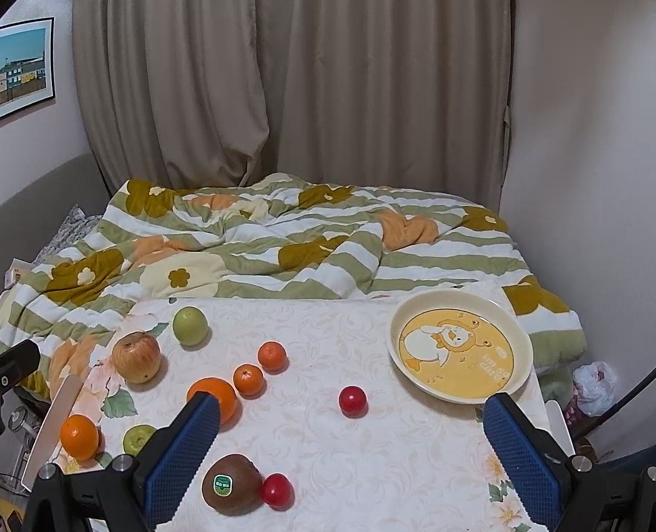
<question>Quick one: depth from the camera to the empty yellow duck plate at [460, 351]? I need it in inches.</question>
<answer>14.9</answer>
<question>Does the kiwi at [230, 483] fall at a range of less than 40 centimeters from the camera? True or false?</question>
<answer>True.</answer>
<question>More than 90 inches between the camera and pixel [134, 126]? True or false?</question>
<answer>False.</answer>
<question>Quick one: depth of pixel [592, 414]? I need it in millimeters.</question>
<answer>524</answer>
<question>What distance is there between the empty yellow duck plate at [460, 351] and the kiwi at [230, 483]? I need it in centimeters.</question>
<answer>32.1</answer>
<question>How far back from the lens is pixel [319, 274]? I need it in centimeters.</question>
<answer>73.8</answer>
